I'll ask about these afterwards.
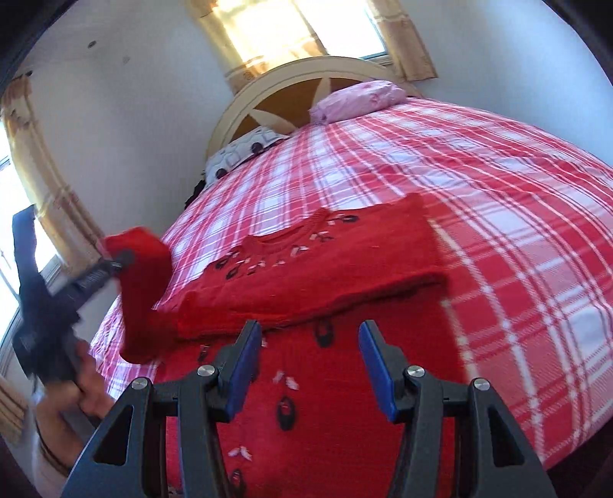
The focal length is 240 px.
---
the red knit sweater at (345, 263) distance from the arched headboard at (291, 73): 1777 millimetres.
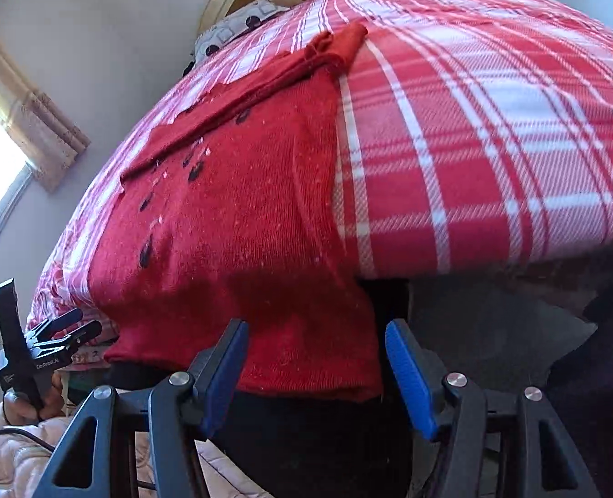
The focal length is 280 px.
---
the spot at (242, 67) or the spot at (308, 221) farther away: The spot at (242, 67).
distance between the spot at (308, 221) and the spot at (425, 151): 81 millimetres.
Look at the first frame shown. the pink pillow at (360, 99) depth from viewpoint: 1101 millimetres.
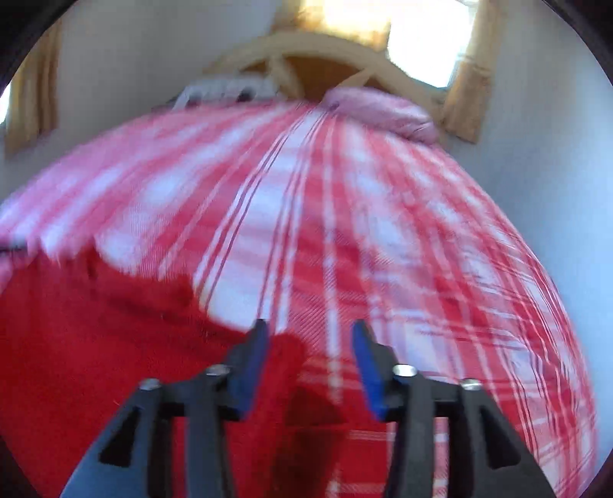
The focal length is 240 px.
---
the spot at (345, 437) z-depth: 122 millimetres.
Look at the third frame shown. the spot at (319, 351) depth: 171 millimetres.
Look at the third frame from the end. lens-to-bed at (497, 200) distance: 238 millimetres.
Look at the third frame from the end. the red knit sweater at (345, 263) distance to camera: 265 millimetres.
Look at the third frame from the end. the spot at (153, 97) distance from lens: 1373 millimetres.
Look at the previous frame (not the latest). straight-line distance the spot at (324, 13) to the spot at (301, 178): 808 millimetres.
